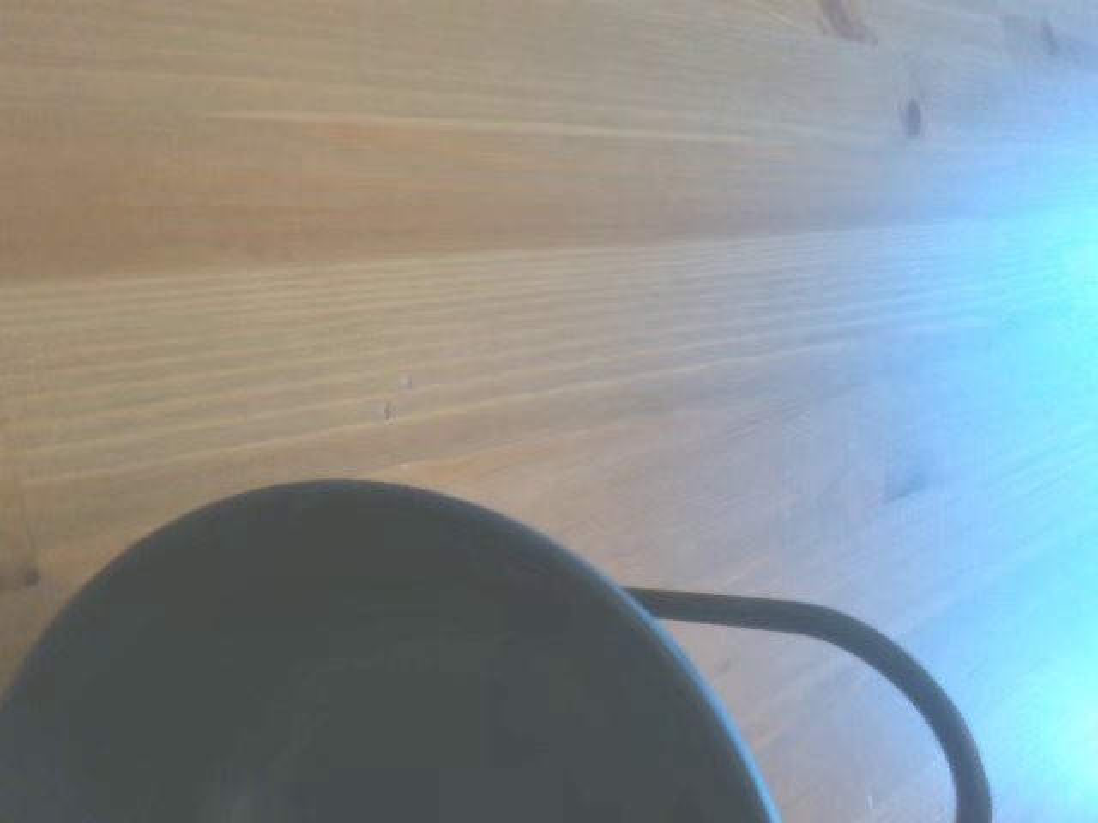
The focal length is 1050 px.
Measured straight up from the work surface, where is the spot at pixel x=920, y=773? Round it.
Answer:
It's 0 centimetres up.
